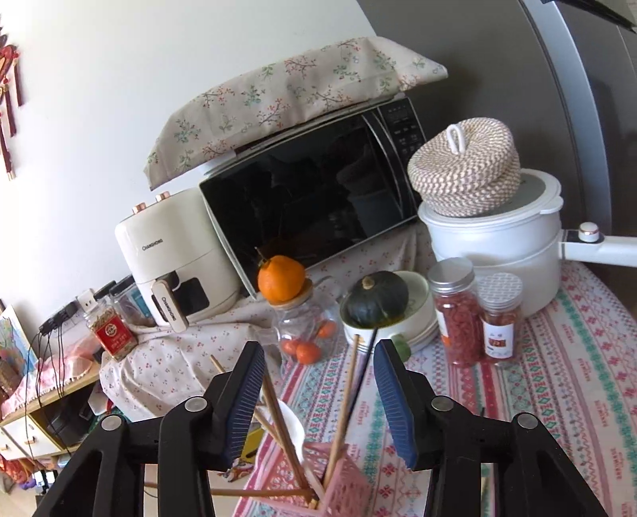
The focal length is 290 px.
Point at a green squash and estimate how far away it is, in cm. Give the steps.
Position in the image: (377, 302)
Edges: (345, 305), (408, 294)
Size in pixels = sqrt((408 - 345)^2 + (305 - 294)^2) = 64 px
True size ≈ 10.1 cm
Depth = focal length * true size / size in pixels = 290 * 10.1 / 64 = 45.8 cm
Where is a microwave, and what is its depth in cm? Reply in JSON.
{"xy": [308, 193], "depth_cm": 53.7}
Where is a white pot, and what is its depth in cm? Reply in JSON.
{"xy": [520, 239], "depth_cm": 30.5}
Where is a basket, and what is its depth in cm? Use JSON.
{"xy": [346, 498], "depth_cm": 20.9}
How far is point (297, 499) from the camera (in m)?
0.221
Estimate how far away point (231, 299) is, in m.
0.654
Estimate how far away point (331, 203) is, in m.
0.554
